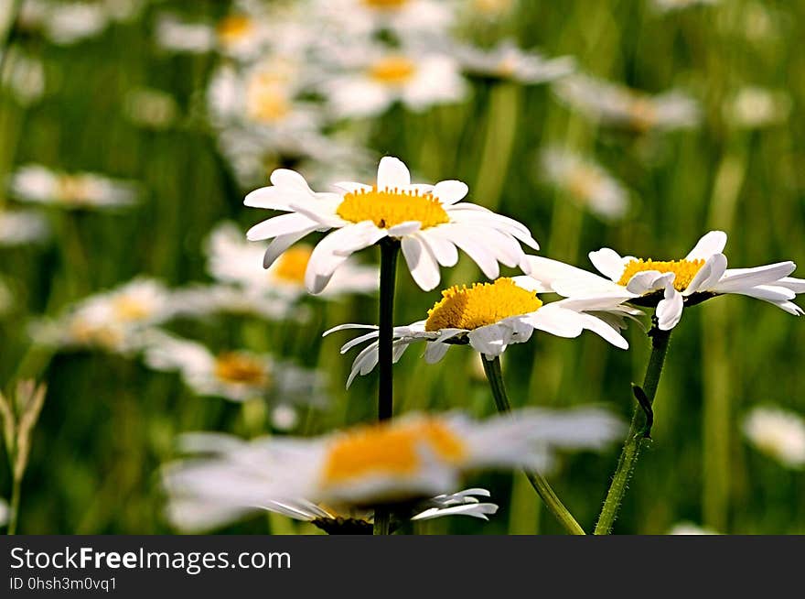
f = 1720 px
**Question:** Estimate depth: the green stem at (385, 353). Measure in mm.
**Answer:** Roughly 232 mm

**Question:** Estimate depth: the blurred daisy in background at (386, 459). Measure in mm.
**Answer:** Roughly 206 mm

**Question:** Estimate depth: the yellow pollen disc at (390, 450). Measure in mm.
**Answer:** Roughly 206 mm

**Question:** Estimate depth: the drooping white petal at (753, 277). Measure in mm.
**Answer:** Roughly 253 mm

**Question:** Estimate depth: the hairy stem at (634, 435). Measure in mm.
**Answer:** Roughly 238 mm

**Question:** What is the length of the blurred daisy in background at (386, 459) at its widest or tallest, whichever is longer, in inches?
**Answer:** Roughly 2.1 in

